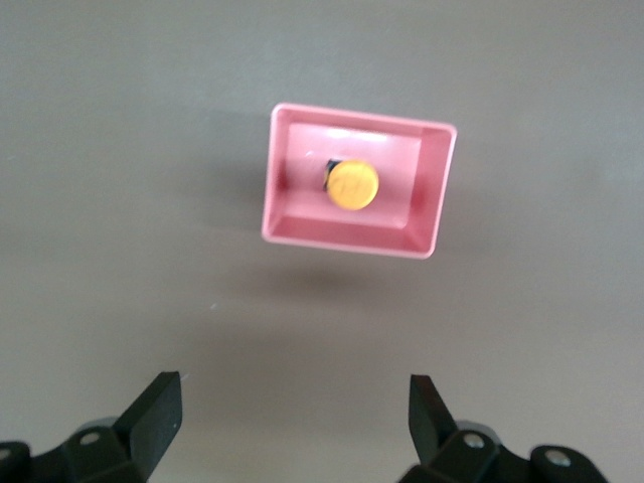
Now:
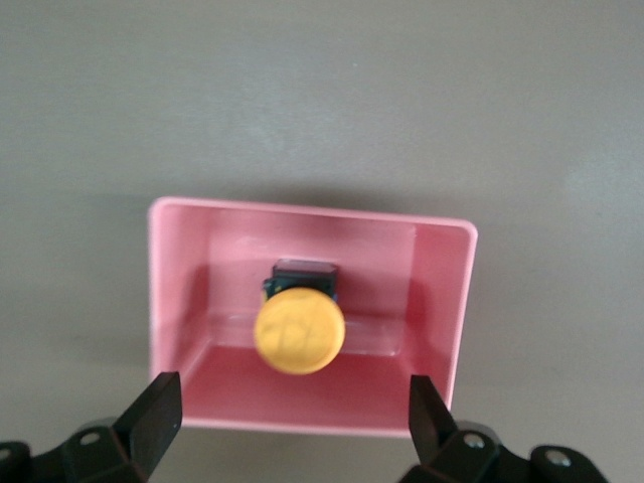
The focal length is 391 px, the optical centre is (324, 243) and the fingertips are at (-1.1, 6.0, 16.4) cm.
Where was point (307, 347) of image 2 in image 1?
[357, 192]
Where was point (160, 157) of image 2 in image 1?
[258, 87]
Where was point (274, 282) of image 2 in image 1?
[333, 163]
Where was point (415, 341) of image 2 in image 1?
[415, 216]
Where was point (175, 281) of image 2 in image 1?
[277, 160]
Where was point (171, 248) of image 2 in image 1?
[279, 137]
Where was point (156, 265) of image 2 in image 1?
[272, 146]
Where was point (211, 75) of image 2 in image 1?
[294, 34]
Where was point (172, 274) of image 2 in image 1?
[276, 155]
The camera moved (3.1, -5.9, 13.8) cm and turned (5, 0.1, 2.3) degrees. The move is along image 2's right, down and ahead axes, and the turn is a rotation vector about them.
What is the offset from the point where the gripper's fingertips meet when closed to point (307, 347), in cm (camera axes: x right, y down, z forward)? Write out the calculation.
Same point in image 1: (357, 192)
Lens distortion: small
Without the rotation = (357, 192) rotated by (-5, -0.1, -2.3) degrees = (355, 225)
Disparity in y = 225 - 347 = -122 px
Pixels from centre = 225 - 243 = -18 px
Depth = (focal length * move down - pixels from centre * move ahead) / disparity = (391 * (-5.9) - (-18) * 13.8) / (-122) = (-2306.9 - (-248.4)) / (-122) = -2058.5 / (-122) = 16.9 cm
Right of the camera = (x - centre x) * depth / focal length = (307 - 324) * 16.9 / 391 = -0.7 cm
Down from the camera = (y - centre y) * depth / focal length = (347 - 243) * 16.9 / 391 = 4.5 cm
From the fingertips = (right, down, depth) - fingertips = (-0.7, 4.5, 16.9) - (-1.1, 6.0, 16.4) = (0.4, -1.5, 0.5) cm
Is that point where the fingertips would close? maybe
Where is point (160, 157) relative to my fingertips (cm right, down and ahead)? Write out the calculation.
Same point in image 1: (258, 87)
Lens distortion: small
Without the rotation = (258, 87) rotated by (-5, -0.1, -2.3) degrees = (254, 128)
Disparity in x = 254 - 160 = 94 px
Pixels from centre = 254 - 324 = -70 px
Depth = (focal length * move right - pixels from centre * move ahead) / disparity = (391 * 3.1 - (-70) * 13.8) / 94 = (1212.1 - (-966)) / 94 = 2178.1 / 94 = 23.2 cm
Right of the camera = (x - centre x) * depth / focal length = (160 - 324) * 23.2 / 391 = -9.7 cm
Down from the camera = (y - centre y) * depth / focal length = (157 - 243) * 23.2 / 391 = -5.1 cm
From the fingertips = (right, down, depth) - fingertips = (-9.7, -5.1, 23.2) - (-1.1, 6.0, 16.4) = (-8.6, -11.1, 6.8) cm
Is that point where the fingertips would close? no
